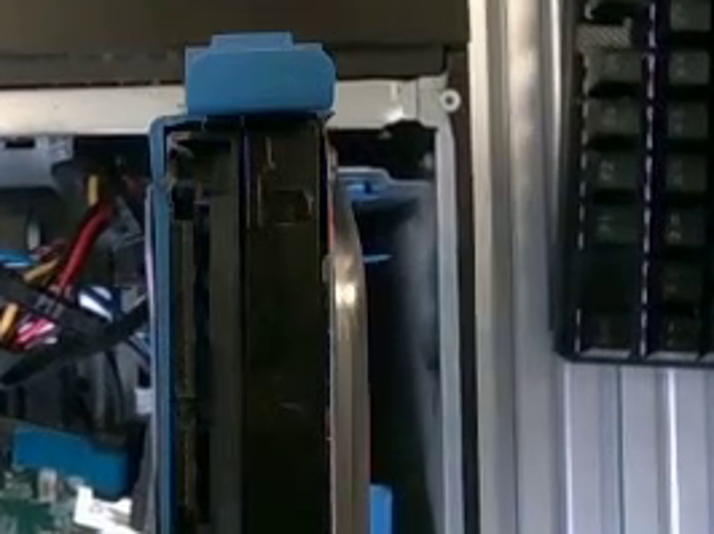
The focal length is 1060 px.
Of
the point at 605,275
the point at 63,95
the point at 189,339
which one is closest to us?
the point at 189,339

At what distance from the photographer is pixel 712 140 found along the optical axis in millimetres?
407

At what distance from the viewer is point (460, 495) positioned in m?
0.248

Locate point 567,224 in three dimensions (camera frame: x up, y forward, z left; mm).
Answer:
(16, 410, -76)

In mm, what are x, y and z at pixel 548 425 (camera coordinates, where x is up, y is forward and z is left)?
(-61, 428, -72)

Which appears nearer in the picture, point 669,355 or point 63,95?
point 63,95

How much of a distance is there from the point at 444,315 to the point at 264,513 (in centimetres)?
13.7

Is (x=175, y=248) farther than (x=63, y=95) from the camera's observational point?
No

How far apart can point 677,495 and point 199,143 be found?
1.169 feet

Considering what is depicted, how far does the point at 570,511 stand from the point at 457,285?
208 mm

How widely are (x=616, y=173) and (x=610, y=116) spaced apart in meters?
0.021

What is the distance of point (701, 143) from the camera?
1.325 ft

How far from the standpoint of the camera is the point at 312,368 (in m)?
0.120

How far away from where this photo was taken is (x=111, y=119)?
23.8cm

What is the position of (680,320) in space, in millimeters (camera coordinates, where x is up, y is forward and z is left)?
(-19, 399, -112)

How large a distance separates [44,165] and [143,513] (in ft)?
0.369

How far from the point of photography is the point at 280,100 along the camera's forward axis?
0.401 feet

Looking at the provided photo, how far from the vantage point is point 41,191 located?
0.985ft

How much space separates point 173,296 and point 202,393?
0.038 feet

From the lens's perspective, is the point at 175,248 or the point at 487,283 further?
the point at 487,283

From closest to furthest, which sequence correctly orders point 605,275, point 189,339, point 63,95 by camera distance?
point 189,339, point 63,95, point 605,275

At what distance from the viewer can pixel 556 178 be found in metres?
0.427

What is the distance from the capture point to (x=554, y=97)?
43.0 centimetres
